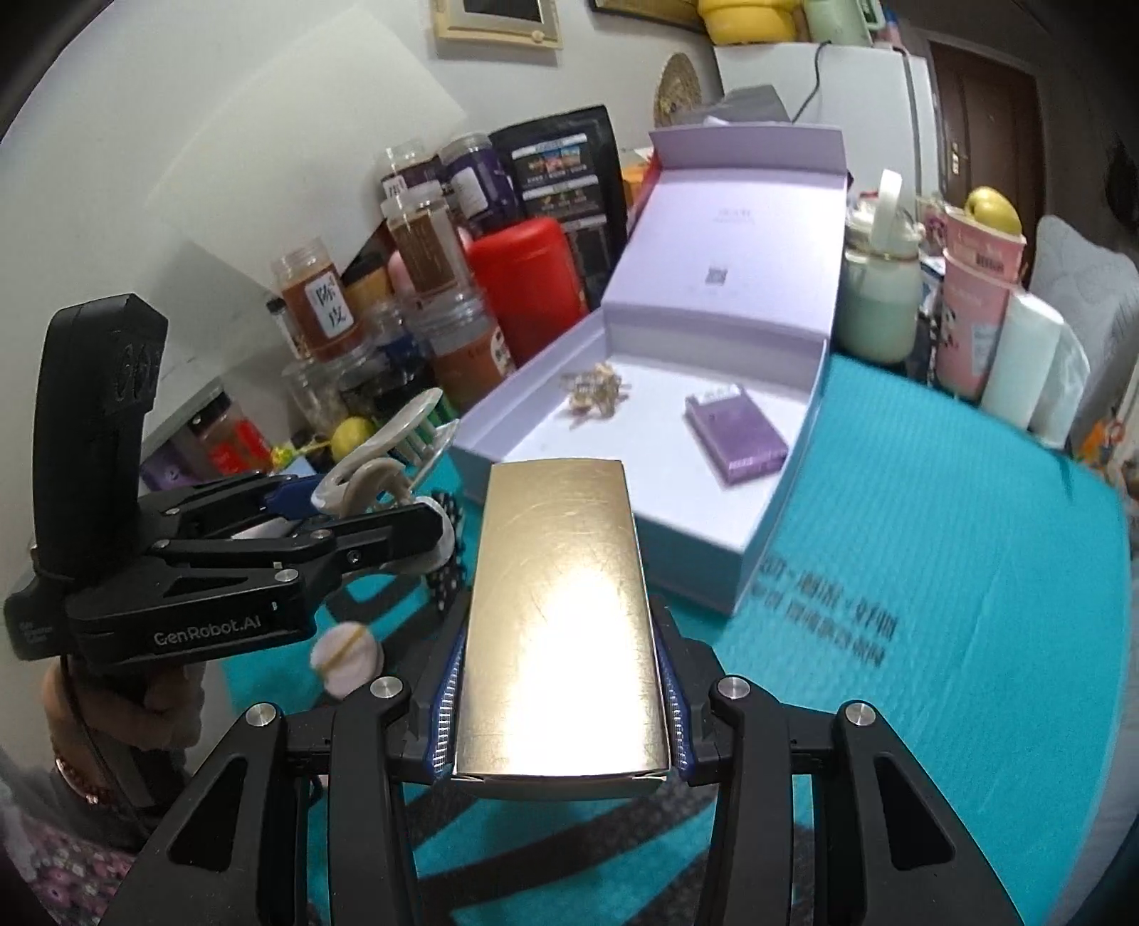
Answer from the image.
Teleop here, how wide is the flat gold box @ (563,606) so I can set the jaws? about 44 millimetres
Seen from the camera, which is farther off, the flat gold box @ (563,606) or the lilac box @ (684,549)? the lilac box
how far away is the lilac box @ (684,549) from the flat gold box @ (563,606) about 124 millimetres
